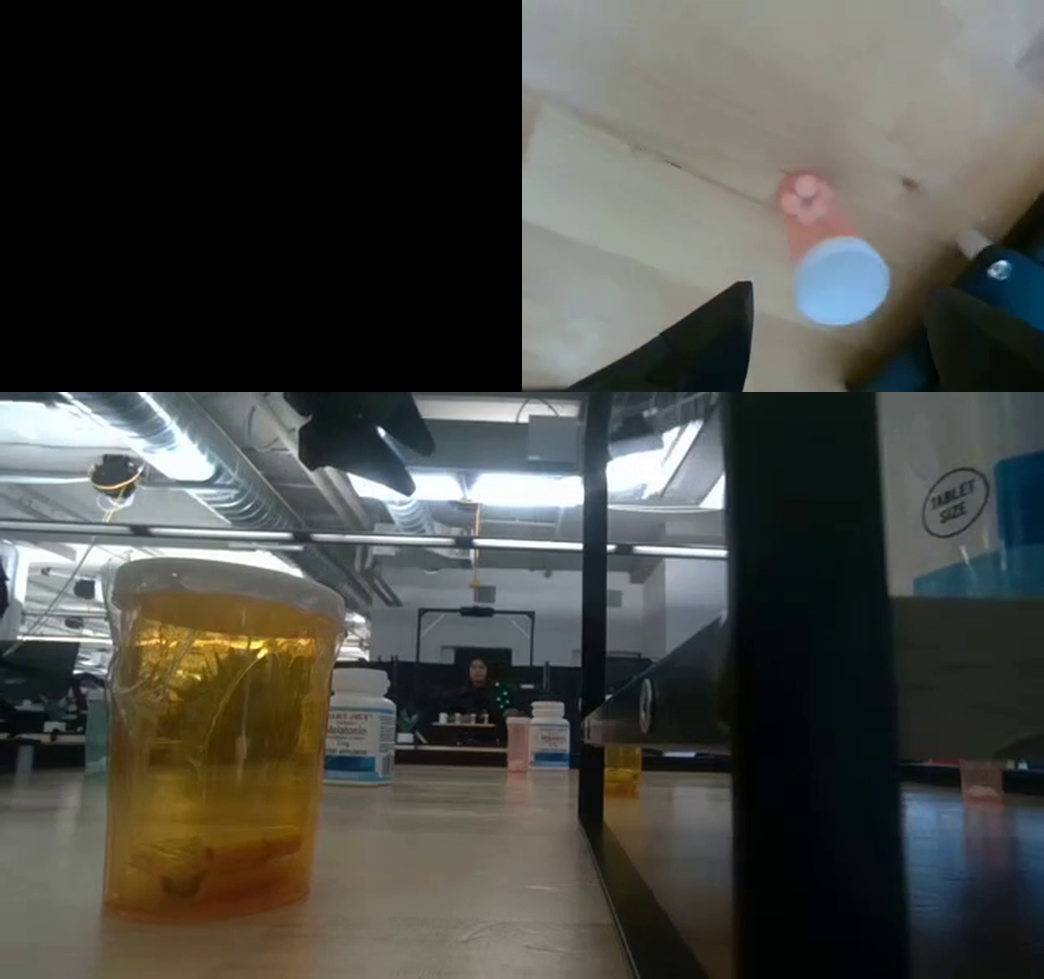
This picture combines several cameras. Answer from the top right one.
how far to strafe and how far to raise or lower to aim at the white cap near (x=824, y=261)
Use centimetres. Leave out the unit. Use signs: + is left and up.
(1, 1)
